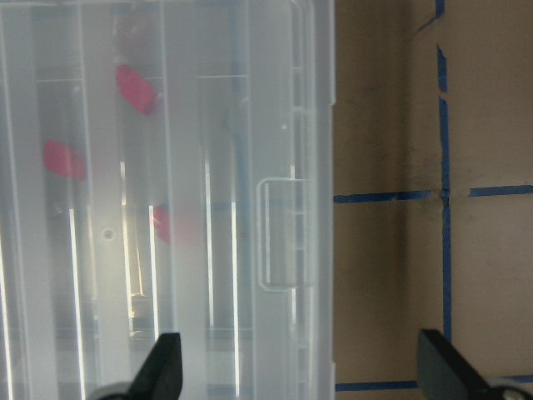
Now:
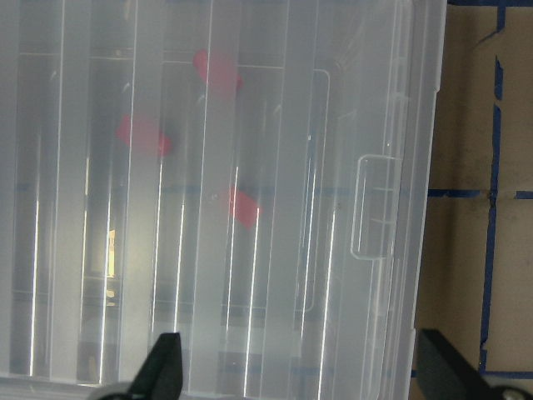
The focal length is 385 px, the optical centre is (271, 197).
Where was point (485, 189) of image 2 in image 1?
[436, 189]
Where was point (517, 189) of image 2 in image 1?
[471, 186]
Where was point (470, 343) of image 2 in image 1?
hidden
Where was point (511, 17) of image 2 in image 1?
[451, 1]
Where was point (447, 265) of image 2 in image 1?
[401, 272]
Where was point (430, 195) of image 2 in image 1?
[378, 199]
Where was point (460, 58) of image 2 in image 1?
[397, 50]
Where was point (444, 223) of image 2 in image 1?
[394, 229]
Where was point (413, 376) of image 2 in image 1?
[372, 390]
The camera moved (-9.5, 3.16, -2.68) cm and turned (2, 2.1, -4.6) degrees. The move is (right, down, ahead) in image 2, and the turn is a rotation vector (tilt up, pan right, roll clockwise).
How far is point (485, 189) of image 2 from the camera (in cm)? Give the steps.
Same point in image 1: (436, 189)
Lens distortion: small
Corrected for the turn = (436, 189) rotated by (-2, -2.1, 4.6) degrees = (419, 215)
Parallax in x = 419 - 485 = -66 px
Pixels from centre = 419 - 271 = 148 px
Depth = (focal length * move right - pixels from centre * move ahead) / parallax = (385 * (-9.5) - 148 * (-2.68)) / (-66) = (-3657.5 - (-396.64)) / (-66) = -3260.86 / (-66) = 49.4 cm
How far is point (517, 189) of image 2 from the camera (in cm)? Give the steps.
Same point in image 1: (471, 186)
Lens distortion: small
Corrected for the turn = (471, 186) rotated by (-2, -2.1, 4.6) degrees = (453, 215)
Parallax in x = 453 - 517 = -64 px
Pixels from centre = 453 - 271 = 182 px
Depth = (focal length * move right - pixels from centre * move ahead) / parallax = (385 * (-9.5) - 182 * (-2.68)) / (-64) = (-3657.5 - (-487.76)) / (-64) = -3169.74 / (-64) = 49.5 cm
